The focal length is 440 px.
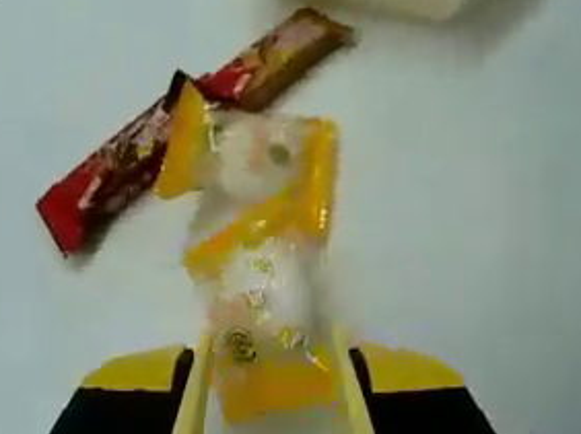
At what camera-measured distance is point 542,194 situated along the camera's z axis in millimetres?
167

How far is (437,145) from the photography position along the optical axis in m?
0.182

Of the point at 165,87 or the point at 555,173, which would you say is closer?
the point at 555,173

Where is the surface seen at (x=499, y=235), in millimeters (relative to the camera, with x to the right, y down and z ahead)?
(84, 9, 161)

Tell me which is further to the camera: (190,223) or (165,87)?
(165,87)

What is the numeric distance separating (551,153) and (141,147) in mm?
186

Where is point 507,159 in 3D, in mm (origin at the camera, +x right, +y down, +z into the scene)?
(97, -23, 176)

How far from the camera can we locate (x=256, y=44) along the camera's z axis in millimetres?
201

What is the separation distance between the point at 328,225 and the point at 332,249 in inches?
0.41

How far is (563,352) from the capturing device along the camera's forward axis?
13.7 cm

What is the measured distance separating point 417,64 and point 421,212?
0.084m

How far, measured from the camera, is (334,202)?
173 millimetres

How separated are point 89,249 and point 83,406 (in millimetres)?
104

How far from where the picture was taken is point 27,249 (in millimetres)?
172

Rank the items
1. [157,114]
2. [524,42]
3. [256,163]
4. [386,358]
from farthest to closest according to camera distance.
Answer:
1. [524,42]
2. [157,114]
3. [256,163]
4. [386,358]

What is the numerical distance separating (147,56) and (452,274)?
19.2 cm

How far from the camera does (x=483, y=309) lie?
0.149 metres

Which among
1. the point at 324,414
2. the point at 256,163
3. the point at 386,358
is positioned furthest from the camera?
the point at 256,163

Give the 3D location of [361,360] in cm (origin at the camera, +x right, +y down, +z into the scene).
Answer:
(1.7, 3.4, 9.8)

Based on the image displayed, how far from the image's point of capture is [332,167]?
0.178 m

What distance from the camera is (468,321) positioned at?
14.7 centimetres

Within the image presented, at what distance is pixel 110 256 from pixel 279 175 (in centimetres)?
7.8

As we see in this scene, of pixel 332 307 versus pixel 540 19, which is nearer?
pixel 332 307
